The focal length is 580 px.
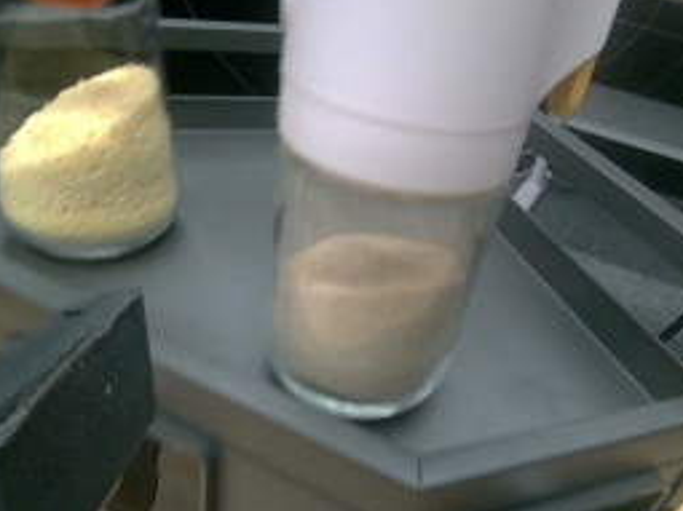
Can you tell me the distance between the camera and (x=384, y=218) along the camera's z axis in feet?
0.417

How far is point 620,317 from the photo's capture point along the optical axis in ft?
0.672

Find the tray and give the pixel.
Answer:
(553, 413)

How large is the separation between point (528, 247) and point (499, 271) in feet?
0.058

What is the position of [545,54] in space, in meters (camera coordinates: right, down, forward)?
(0.041, -0.041, 0.116)

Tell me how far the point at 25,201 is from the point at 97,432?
14.0 centimetres

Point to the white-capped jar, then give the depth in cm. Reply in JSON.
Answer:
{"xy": [392, 226], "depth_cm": 12.8}

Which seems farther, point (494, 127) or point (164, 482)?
point (164, 482)

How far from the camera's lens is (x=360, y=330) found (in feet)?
0.472

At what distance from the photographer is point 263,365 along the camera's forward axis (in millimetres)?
181

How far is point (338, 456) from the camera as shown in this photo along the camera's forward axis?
5.04 inches

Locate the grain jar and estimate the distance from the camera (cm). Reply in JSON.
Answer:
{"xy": [84, 145], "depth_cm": 18.1}

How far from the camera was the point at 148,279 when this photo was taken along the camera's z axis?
0.202m

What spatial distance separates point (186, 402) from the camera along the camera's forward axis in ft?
0.476

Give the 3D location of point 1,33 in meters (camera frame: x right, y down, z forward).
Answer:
(-0.093, -0.061, 0.164)

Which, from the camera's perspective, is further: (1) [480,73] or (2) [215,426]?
(2) [215,426]

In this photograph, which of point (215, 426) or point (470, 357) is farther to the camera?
point (470, 357)

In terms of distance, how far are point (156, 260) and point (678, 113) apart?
7.174ft

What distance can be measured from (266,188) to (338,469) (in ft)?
0.517

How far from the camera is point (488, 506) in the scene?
136 millimetres
